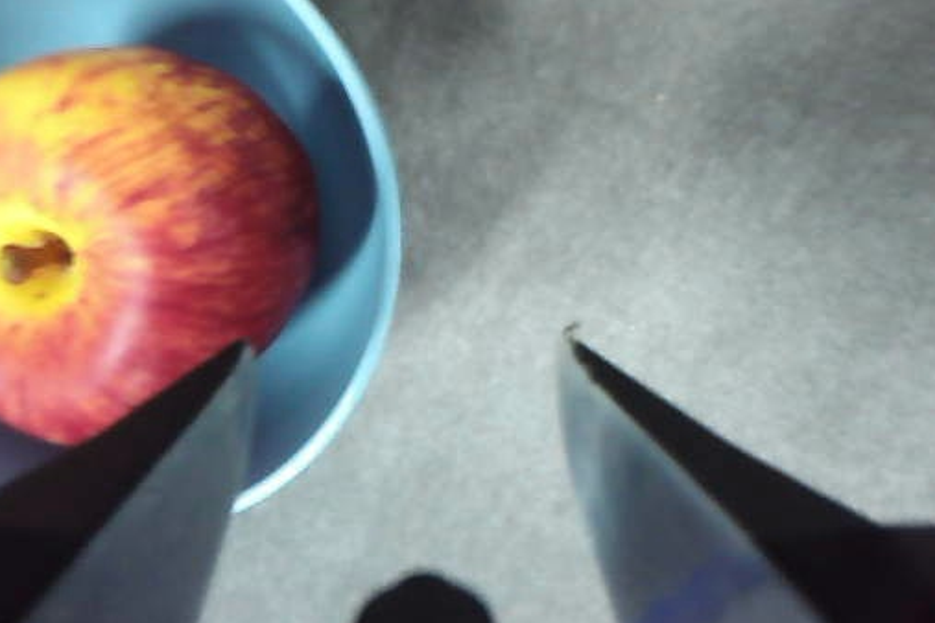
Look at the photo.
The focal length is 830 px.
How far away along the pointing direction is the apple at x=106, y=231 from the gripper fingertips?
1 cm
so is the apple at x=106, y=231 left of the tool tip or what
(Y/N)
Y
